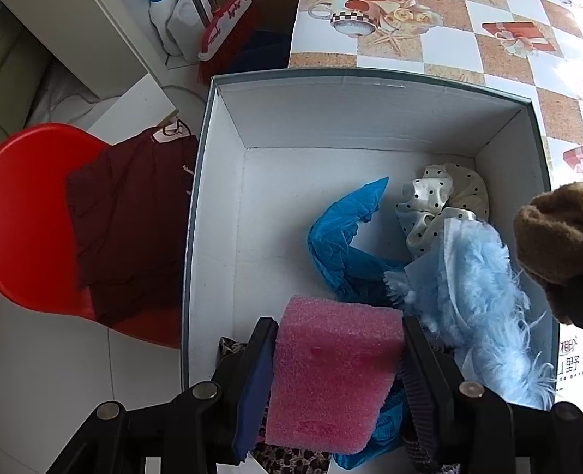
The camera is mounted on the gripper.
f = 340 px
Estimate the camera's range to the spot at (340, 180).

Around 26.3 centimeters.

Estimate the camera's range to the spot at (388, 459).

Around 21.5 centimeters.

Quick check: how far is the spot at (314, 372) from the spot at (340, 180)?

Around 18.3 centimeters.

is the spot at (507, 107) more distant from the lens than the spot at (505, 173)

No.

Roughly how far is the spot at (420, 294) from the spot at (539, 352) in the actual scene?

Around 8.1 centimeters.

